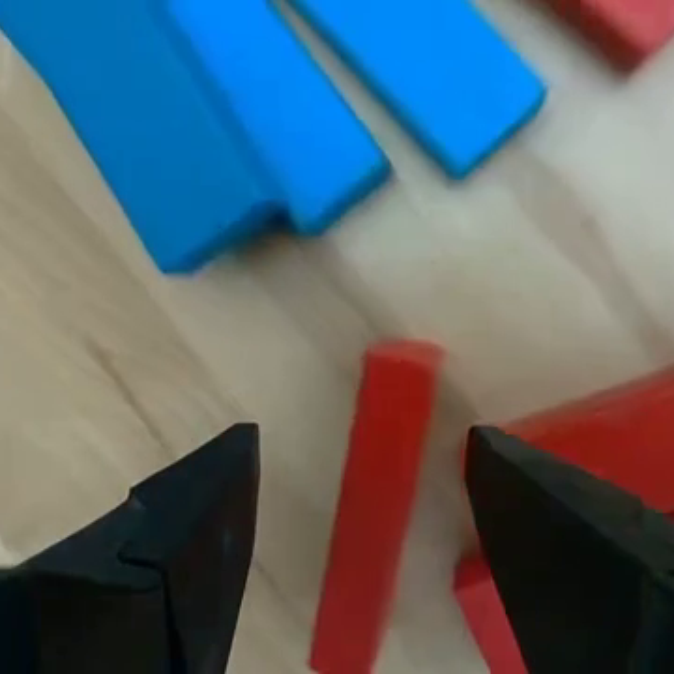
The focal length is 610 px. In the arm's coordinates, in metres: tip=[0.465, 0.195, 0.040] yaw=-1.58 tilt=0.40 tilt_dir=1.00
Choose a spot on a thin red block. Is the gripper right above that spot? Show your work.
Thin red block: pixel (377, 497)
Spot straight below the gripper: (393, 416)
Offset right in the picture ~ -0.003 m
Offset up in the picture ~ -0.018 m
Picture right, in the arm's axes = (cos(yaw), sin(yaw)) = (cos(-1.58), sin(-1.58)) = (-0.009, -1.000)
Picture up, in the arm's axes = (-sin(yaw), cos(yaw)) = (1.000, -0.009)
Move = offset right * picture right + offset up * picture up = -0.003 * (-0.009, -1.000) + (-0.018) * (1.000, -0.009) = (-0.018, 0.003) m
New position = tip + move = (0.465, 0.195) + (-0.018, 0.003) = (0.447, 0.198) m
Length of the move = sqrt((-0.018)**2 + 0.003**2) = 0.018 m
Lined up (within 0.02 m)? 0.018 < 0.02, so yes
